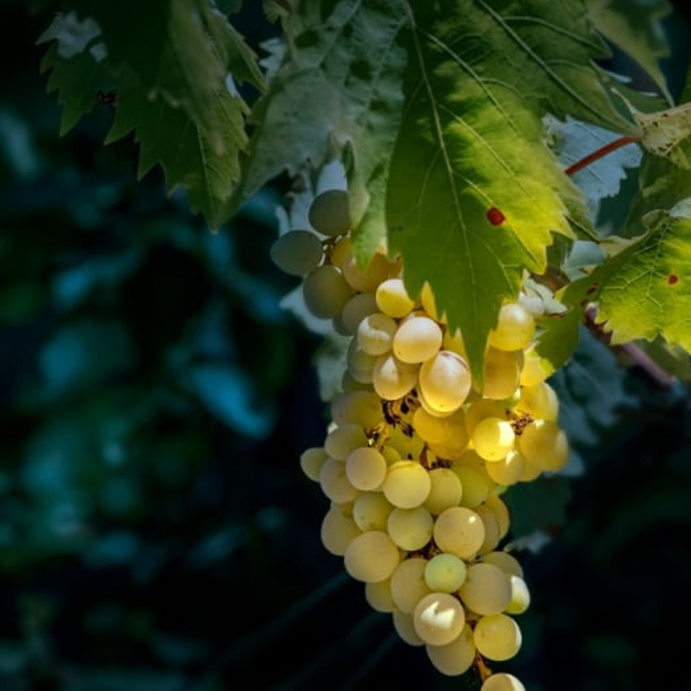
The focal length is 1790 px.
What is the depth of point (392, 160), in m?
0.537
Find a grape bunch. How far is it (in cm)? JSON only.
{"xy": [429, 461], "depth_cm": 58.0}
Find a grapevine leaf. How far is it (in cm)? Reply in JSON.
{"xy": [683, 314], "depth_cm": 56.7}
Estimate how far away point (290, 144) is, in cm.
52.9
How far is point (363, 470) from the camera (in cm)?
56.1
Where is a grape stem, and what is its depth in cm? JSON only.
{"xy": [629, 350], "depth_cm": 63.7}
